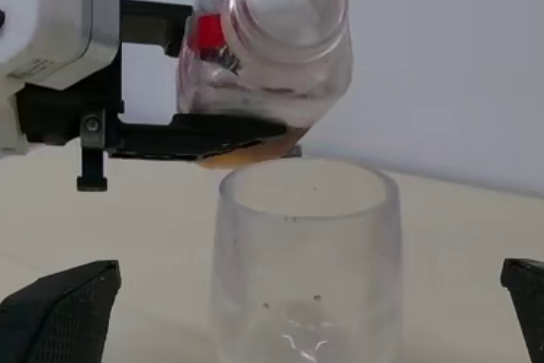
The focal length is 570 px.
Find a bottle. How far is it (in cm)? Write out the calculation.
Position in the image: (266, 54)
Edges: (180, 55), (351, 55)
Span in pixels = 351 - 180 = 171 px
Real span ~ 6.1 cm
Depth = focal length * real span / span in pixels = 570 * 6.1 / 171 = 20.3 cm
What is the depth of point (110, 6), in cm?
17.2
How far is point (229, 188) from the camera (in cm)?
18.3
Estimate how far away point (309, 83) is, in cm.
19.7
